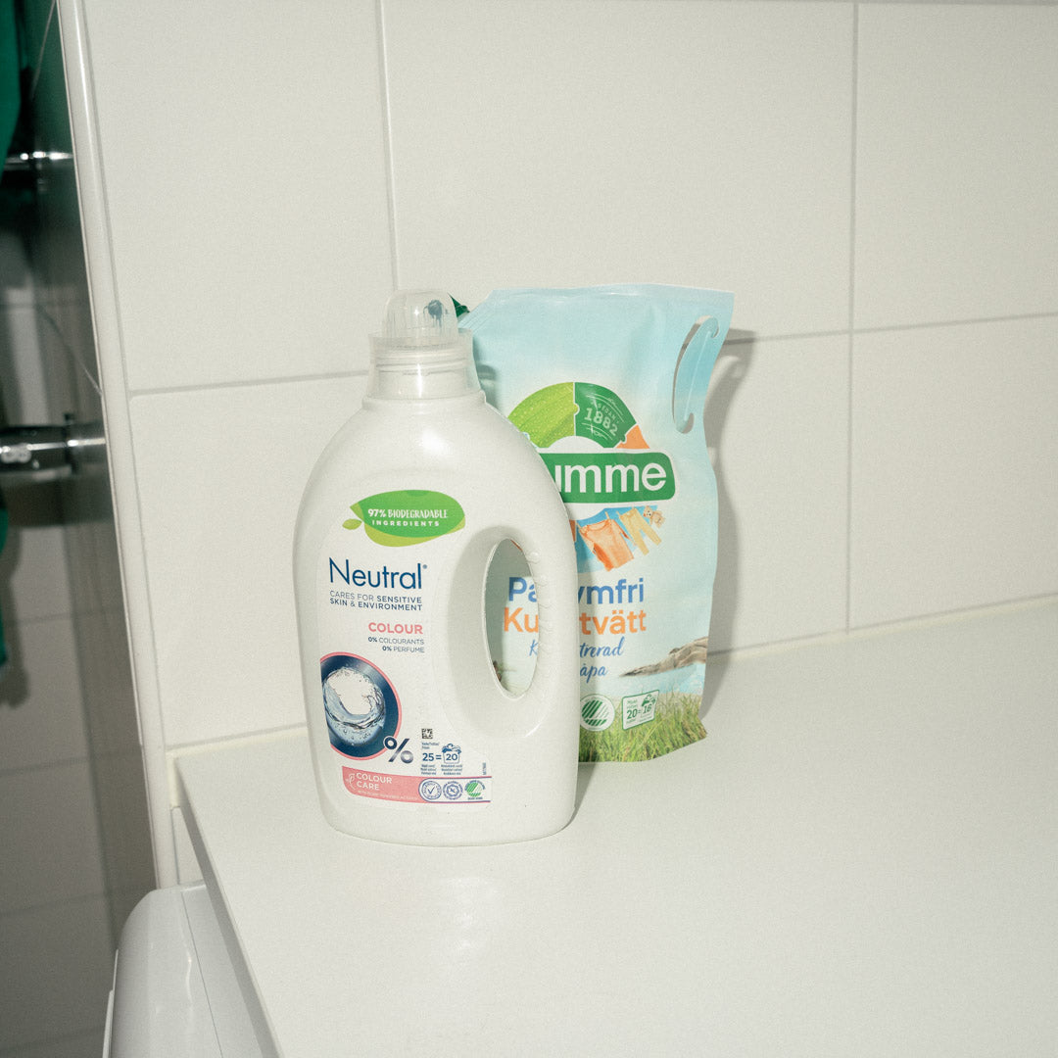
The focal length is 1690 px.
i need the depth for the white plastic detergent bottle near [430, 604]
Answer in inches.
31.8
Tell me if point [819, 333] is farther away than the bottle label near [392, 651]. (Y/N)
Y
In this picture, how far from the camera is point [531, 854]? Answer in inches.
32.3
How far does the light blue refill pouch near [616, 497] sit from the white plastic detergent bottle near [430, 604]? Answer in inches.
5.0
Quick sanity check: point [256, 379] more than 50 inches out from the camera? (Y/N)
N
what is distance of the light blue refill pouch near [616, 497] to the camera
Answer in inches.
34.5
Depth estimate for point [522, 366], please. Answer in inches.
34.6
